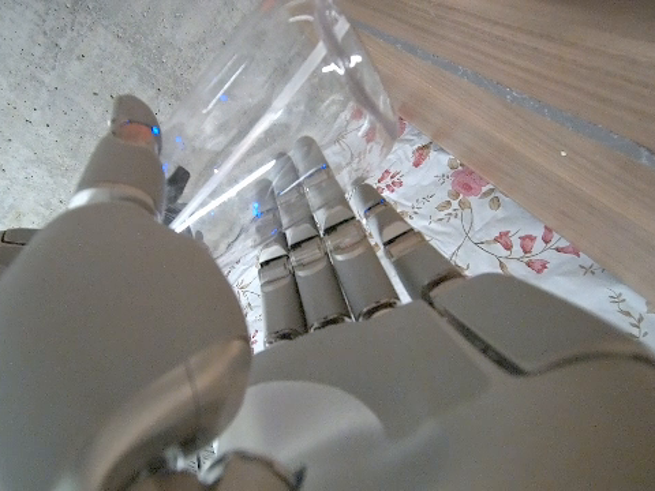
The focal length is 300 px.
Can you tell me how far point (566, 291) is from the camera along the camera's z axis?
435 mm

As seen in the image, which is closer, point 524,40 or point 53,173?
point 524,40

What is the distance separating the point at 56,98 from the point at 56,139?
0.08 m

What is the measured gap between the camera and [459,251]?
1.738 feet

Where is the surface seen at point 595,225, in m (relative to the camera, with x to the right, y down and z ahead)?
(0.254, -0.017, 0.342)

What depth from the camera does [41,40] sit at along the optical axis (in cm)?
45.5

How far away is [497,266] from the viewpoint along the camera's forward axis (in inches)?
19.24

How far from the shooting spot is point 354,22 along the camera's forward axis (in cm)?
43.9

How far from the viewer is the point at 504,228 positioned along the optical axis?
50.1 centimetres

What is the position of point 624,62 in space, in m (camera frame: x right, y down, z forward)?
(0.138, -0.080, 0.172)

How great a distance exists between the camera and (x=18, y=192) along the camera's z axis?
555 millimetres

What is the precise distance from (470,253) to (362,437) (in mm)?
509

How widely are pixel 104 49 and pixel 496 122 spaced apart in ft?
2.08

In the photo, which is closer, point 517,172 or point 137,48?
point 517,172

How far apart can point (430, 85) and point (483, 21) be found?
0.18 m

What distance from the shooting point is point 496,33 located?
8.96 inches

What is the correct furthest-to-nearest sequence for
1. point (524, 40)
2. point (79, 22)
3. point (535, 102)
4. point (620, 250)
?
1. point (79, 22)
2. point (620, 250)
3. point (535, 102)
4. point (524, 40)

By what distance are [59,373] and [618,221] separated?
1.259ft

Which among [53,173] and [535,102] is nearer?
[535,102]

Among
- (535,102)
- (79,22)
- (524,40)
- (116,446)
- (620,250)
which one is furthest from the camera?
(79,22)

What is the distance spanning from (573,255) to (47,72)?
0.87 m

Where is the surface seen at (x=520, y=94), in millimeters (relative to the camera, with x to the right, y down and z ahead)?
(144, -105, 262)

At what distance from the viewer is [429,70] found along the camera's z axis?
1.197 ft
